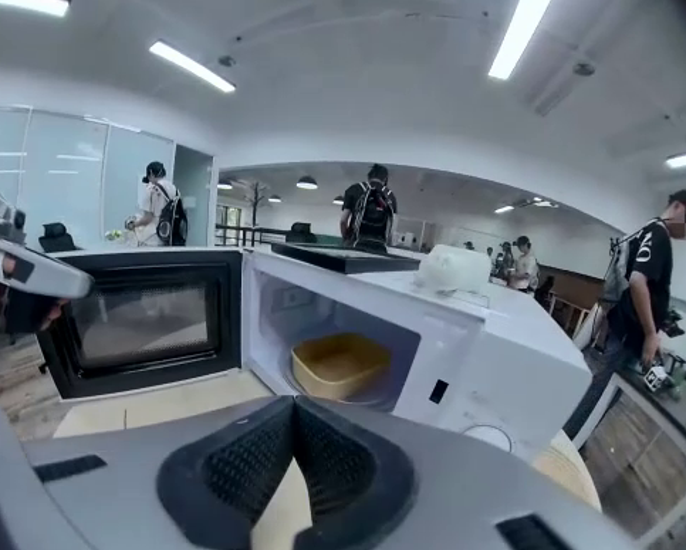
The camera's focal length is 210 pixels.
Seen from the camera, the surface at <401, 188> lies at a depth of 14.2 feet.
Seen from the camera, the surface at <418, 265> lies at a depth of 1.1 feet.
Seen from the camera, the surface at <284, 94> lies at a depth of 10.2 feet.
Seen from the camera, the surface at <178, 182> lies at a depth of 11.0 feet.
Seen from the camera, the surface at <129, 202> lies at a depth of 7.0 feet.
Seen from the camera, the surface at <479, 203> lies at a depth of 13.0 feet.
